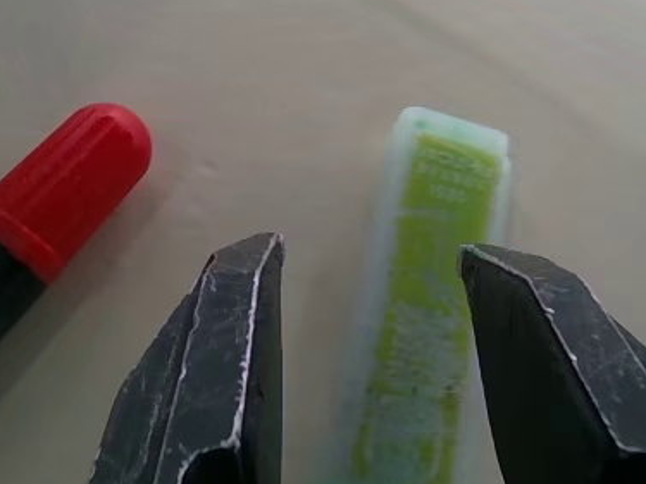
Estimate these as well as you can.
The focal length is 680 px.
The surface at (481, 40) and the surface at (514, 309) sit about 85mm from each other.
The camera is separated from the surface at (481, 40) by 147mm.
The distance from the camera to the surface at (393, 450) is 111mm.
In this image, the depth of the surface at (207, 412) is roughly 63mm.
The camera is separated from the surface at (403, 40) by 144mm.
